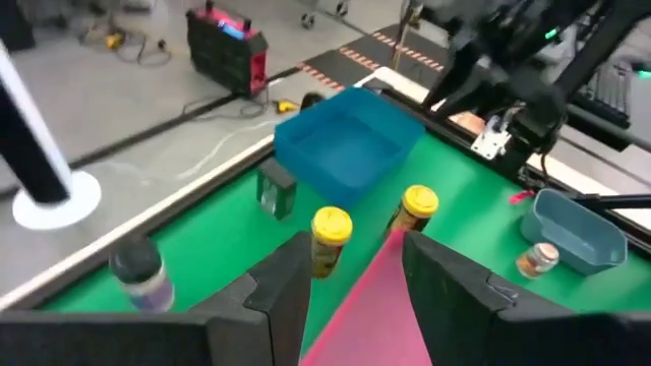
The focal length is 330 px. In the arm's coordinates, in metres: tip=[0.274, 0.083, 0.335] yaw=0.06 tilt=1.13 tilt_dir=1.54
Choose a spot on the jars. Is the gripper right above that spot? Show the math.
Jars: at (331, 236)
Going straight down, the gripper lands: below the picture
Error right in the picture ≈ 0.038 m
Error up in the picture ≈ 0.170 m
Picture right, in the arm's axes = (cos(yaw), sin(yaw)) = (cos(0.06), sin(0.06)) = (0.998, 0.060)
Picture up, in the arm's axes = (-sin(yaw), cos(yaw)) = (-0.060, 0.998)
Move = error right · picture right + error up · picture up = 0.038 · (0.998, 0.060) + 0.170 · (-0.060, 0.998) = (0.028, 0.172) m
Target = tip + move = (0.274, 0.083) + (0.028, 0.172) = (0.302, 0.255) m
Distance to move = √(0.028² + 0.172²) = 0.174 m
Lined up (within 0.02 m)? 0.174 ≥ 0.02, so no
